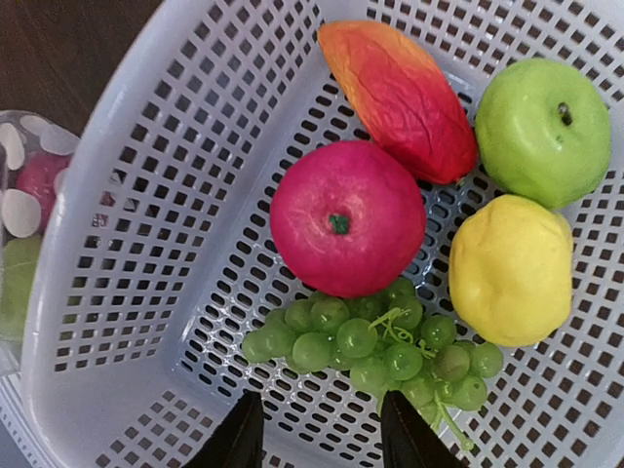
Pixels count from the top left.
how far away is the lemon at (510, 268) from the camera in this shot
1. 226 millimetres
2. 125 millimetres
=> 2.
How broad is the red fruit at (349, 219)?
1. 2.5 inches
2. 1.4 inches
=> 1.
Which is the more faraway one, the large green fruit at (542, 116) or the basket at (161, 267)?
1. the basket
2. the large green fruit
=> 1.
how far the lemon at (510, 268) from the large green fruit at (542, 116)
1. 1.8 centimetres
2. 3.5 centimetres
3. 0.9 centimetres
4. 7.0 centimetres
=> 4.
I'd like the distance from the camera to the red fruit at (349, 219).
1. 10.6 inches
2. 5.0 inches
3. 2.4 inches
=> 2.
